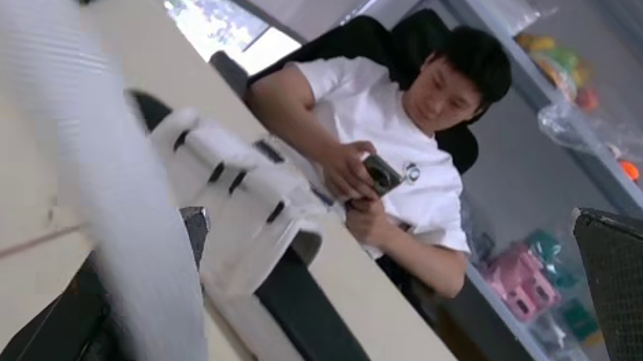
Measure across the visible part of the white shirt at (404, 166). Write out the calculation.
Actual size ~ 54.1 cm
Edges: (327, 61), (467, 251)
Size in pixels = sqrt((467 - 327)**2 + (251 - 61)**2) = 236 px
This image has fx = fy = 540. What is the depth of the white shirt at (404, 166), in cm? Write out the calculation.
Depth = focal length * actual size / size in pixels = 540 * 54.1 / 236 = 123.8 cm
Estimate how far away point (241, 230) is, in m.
0.31
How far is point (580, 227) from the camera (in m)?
0.10
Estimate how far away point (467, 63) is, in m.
1.20
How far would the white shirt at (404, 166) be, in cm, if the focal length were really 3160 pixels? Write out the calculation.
Depth = focal length * actual size / size in pixels = 3160 * 54.1 / 236 = 724.4 cm
